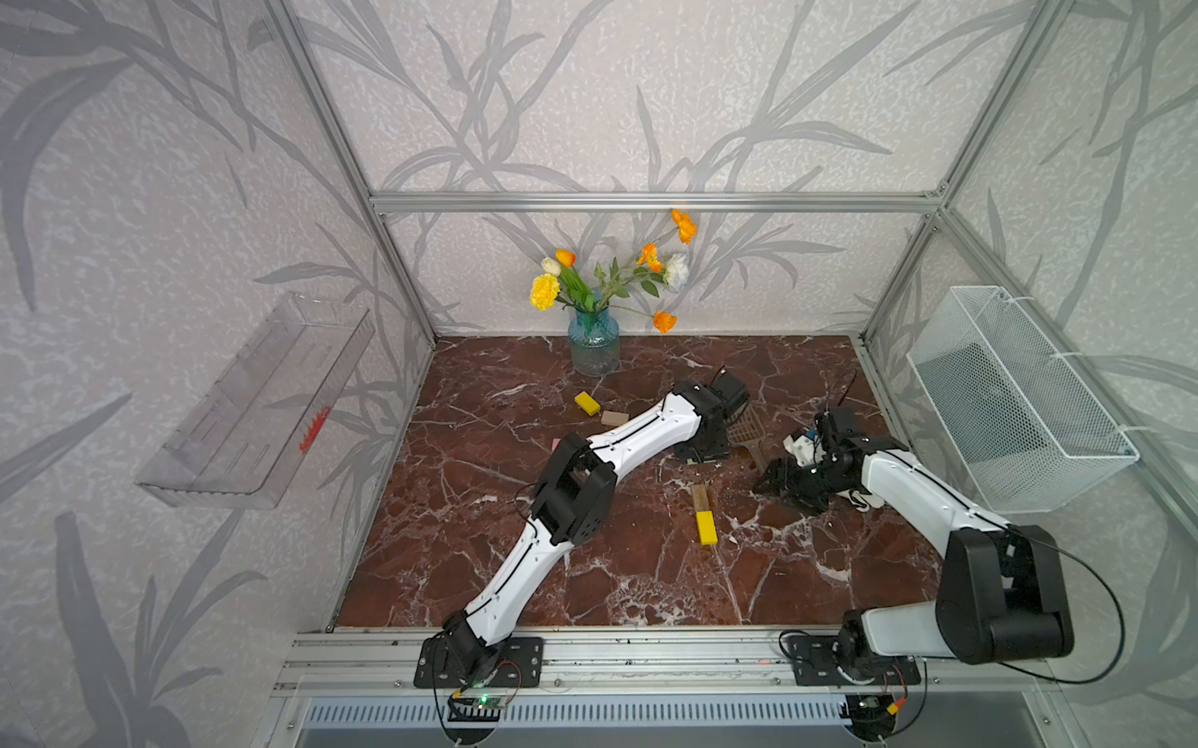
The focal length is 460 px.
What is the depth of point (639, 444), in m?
0.62
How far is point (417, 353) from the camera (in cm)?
122.0
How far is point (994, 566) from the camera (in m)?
0.43
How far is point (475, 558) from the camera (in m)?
0.86
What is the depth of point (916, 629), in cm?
54.8
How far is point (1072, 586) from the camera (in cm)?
71.2
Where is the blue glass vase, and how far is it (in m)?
(594, 338), 1.059 m
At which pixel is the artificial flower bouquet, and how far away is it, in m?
(555, 285), 0.924 m
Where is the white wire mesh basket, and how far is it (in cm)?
(1047, 450), 60.9 cm
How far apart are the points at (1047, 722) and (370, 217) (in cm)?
148.4
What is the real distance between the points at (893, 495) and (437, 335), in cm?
112.1
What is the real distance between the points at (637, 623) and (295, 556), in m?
0.59
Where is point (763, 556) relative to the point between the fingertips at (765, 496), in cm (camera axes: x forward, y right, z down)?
-0.4, -0.5, 11.4
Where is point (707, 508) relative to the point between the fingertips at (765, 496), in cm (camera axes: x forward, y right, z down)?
4.0, -10.2, 3.5
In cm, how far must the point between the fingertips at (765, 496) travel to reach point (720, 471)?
13.1
